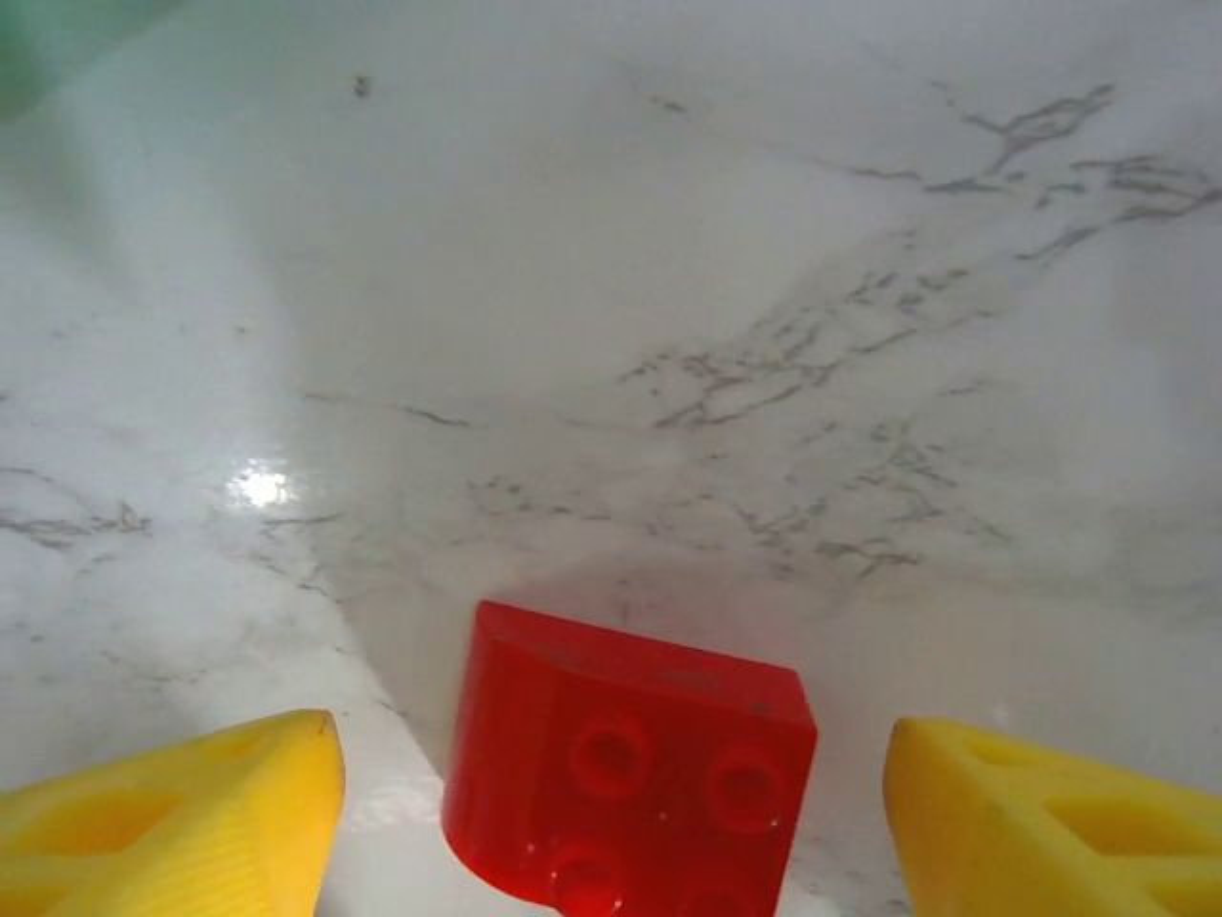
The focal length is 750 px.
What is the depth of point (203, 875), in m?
0.064
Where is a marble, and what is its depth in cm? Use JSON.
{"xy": [258, 486], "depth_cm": 11.4}
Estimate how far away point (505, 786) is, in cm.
9.7
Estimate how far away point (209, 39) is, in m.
0.108
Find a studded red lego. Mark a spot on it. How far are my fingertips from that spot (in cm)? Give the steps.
Where the fingertips would meet: at (615, 754), depth: about 9.3 cm
Studded red lego: at (631, 736), depth: about 9.1 cm
Forward = object depth - fingertip depth = 9.1 - 9.3 = -0.2 cm
Right of the fingertips: about 0.2 cm
Down from the fingertips: about -0.3 cm
Distance = sqrt(forward^2 + right^2 + down^2) = sqrt((-0.2)^2 + 0.2^2 + (-0.3)^2) = 0.4 cm
